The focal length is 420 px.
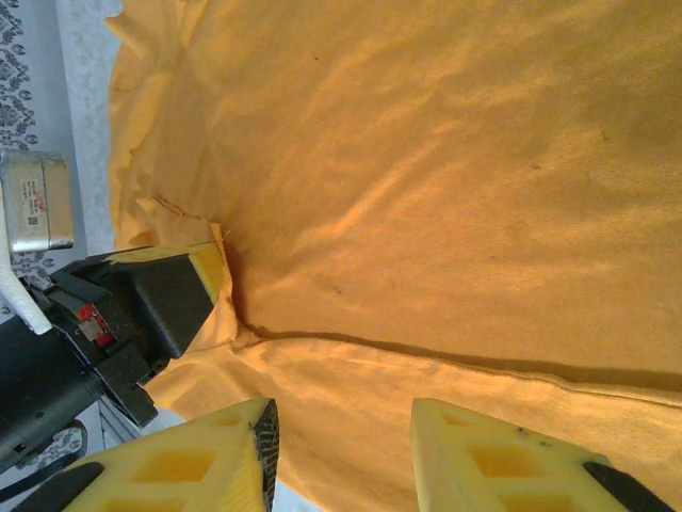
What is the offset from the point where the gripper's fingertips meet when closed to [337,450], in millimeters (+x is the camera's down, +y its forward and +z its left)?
(74, 147, 3)

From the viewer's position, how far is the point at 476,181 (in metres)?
0.162

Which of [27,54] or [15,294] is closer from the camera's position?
[15,294]

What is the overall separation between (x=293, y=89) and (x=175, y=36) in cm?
16.0

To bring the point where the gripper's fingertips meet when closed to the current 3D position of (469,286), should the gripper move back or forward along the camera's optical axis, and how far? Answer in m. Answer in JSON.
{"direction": "forward", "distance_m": 0.077}

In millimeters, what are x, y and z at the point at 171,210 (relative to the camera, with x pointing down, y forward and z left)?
(-43, 363, 148)

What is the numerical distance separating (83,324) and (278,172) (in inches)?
5.13

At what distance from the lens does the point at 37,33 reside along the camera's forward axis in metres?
0.577

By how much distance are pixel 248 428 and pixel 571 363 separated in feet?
0.394

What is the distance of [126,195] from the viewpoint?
17.30 inches

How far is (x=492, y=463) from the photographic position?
0.225 feet

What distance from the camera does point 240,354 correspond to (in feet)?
0.961

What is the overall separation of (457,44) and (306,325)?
0.165m

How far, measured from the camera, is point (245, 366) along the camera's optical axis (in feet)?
0.974

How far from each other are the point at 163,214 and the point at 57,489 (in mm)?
344

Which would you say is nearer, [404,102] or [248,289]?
[404,102]

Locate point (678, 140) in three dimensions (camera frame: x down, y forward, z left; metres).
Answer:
(-0.034, 0.117, -0.095)

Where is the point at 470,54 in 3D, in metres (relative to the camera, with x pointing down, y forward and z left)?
(-0.078, 0.157, -0.049)

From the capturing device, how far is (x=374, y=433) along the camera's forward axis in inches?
8.58

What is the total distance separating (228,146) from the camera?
0.285m

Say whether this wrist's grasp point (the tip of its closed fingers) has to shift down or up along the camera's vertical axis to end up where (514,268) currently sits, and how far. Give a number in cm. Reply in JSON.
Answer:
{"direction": "up", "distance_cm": 3.2}

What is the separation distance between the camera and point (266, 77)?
246 mm

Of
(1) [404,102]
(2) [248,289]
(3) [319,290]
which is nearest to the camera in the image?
(1) [404,102]

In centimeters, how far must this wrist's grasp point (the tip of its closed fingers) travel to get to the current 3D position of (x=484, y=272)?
9.6

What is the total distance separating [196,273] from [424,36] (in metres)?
0.163

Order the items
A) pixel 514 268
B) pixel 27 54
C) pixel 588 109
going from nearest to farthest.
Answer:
pixel 588 109 → pixel 514 268 → pixel 27 54

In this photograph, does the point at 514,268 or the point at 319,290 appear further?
the point at 319,290
